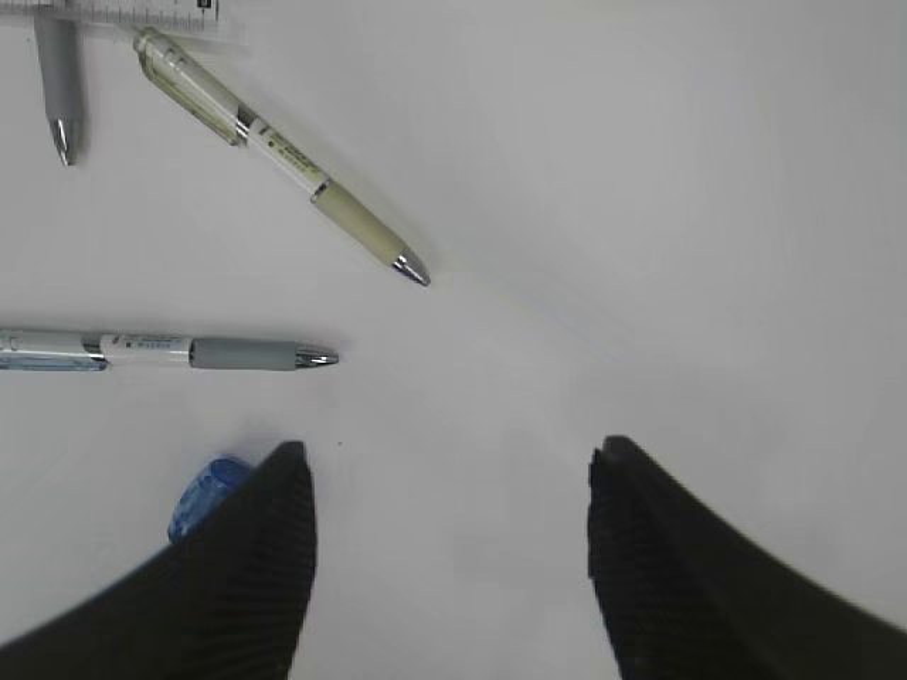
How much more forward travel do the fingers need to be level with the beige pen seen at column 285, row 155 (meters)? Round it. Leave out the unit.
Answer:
0.16
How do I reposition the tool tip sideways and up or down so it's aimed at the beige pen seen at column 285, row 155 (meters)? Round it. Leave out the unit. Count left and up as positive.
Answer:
[+0.06, +0.02]
